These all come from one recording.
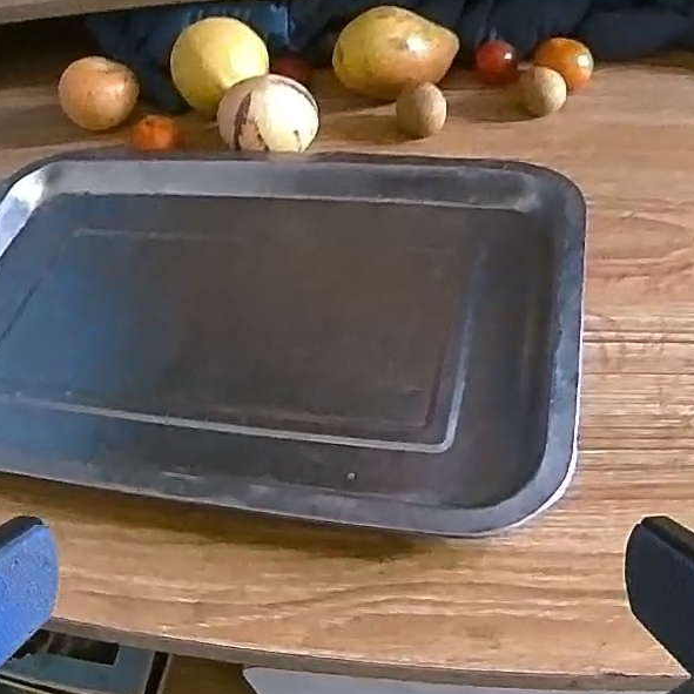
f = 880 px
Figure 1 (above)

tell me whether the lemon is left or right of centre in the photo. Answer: left
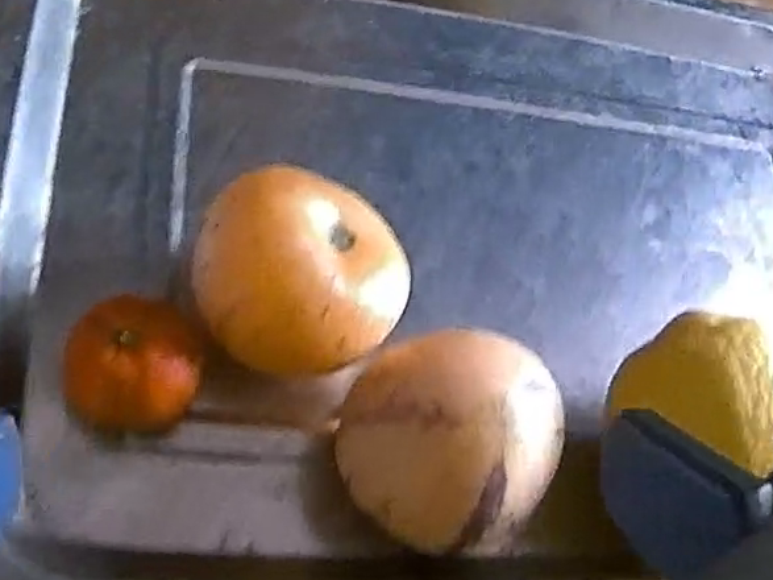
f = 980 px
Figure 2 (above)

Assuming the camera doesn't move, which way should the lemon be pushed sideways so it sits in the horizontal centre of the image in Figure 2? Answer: left
